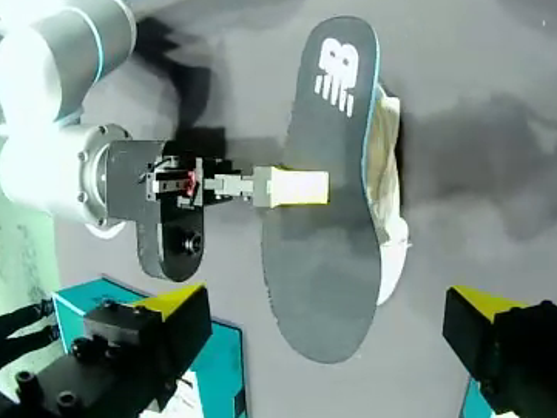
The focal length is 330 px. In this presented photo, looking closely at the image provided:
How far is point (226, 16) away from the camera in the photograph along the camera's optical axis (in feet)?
1.60

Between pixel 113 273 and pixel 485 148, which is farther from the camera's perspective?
pixel 113 273

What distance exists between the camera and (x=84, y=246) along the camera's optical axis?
0.68 metres

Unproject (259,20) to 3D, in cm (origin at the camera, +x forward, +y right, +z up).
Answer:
(46.6, -4.1, 29.9)

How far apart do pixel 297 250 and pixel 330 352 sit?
0.08 meters

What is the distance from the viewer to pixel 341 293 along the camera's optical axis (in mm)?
227

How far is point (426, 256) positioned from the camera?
409mm

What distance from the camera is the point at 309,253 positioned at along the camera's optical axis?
23.4 centimetres

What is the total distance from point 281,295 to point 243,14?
45.4 cm

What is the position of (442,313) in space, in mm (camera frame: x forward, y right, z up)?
(407, 224, -156)

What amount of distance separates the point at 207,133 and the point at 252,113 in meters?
0.09

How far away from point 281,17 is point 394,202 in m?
0.34

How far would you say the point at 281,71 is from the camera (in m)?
0.46

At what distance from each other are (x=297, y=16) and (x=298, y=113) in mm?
310

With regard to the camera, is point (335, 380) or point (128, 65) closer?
point (335, 380)

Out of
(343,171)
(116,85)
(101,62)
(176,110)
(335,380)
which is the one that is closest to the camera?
(343,171)

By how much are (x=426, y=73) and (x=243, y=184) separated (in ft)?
1.05

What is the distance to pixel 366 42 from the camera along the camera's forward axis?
0.21 meters

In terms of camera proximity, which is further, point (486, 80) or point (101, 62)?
point (486, 80)

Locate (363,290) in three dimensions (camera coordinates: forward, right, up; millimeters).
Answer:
(221, 58, -59)

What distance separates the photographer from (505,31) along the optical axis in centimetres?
33.1

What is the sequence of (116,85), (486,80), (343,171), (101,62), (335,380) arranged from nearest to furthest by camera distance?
(343,171) → (101,62) → (486,80) → (335,380) → (116,85)

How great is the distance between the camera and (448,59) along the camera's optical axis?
1.213ft
